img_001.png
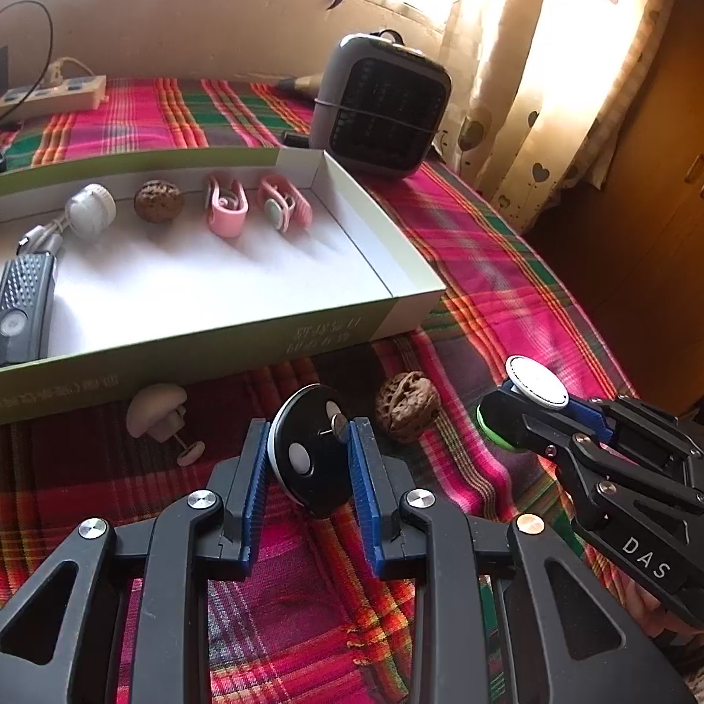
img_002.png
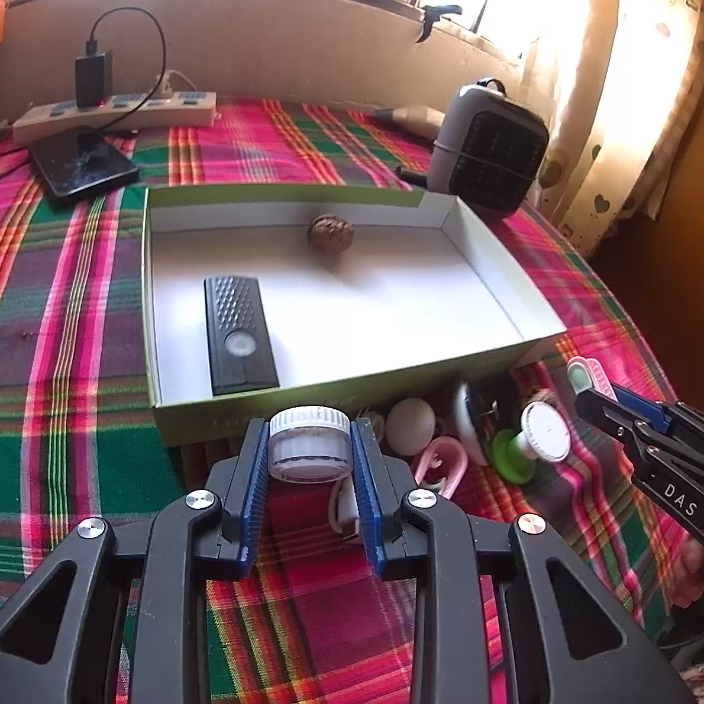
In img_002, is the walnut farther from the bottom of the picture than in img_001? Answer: yes
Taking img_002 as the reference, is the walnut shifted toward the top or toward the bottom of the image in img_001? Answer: toward the bottom
